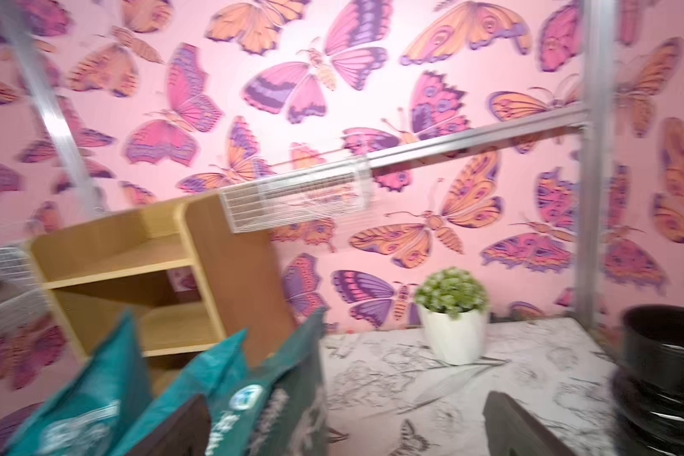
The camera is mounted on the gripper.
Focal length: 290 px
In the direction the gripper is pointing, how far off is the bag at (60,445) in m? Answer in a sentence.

For the fingertips to be even with the bag at (60,445), the arm must advance 0.076 m.

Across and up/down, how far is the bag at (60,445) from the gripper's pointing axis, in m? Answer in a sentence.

The in-plane displacement from the gripper axis to the bag at (60,445) amounts to 0.235 m left and 0.148 m down.

